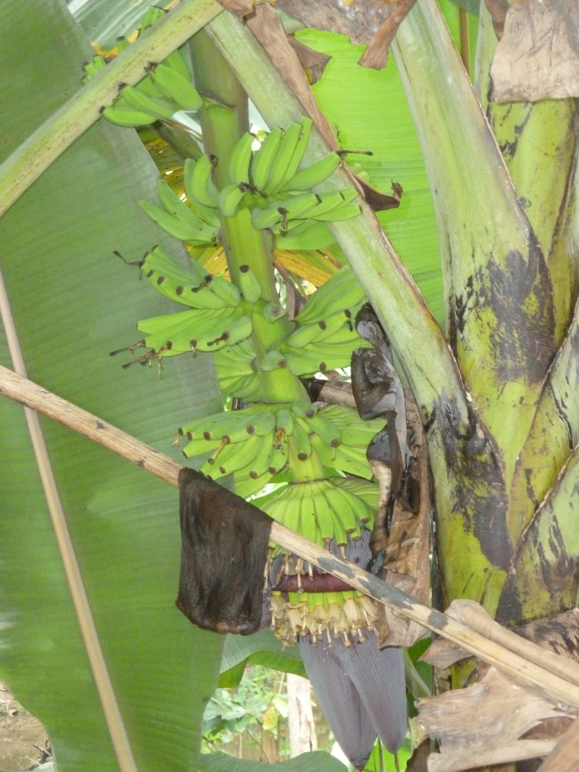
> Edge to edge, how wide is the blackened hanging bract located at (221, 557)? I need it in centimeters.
8.3 cm
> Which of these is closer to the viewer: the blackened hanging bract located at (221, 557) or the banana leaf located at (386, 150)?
The blackened hanging bract
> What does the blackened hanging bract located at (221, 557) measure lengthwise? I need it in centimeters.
15.5 cm
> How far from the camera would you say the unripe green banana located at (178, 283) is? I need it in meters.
1.063 m
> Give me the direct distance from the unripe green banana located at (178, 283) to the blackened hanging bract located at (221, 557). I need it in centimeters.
27.7 cm
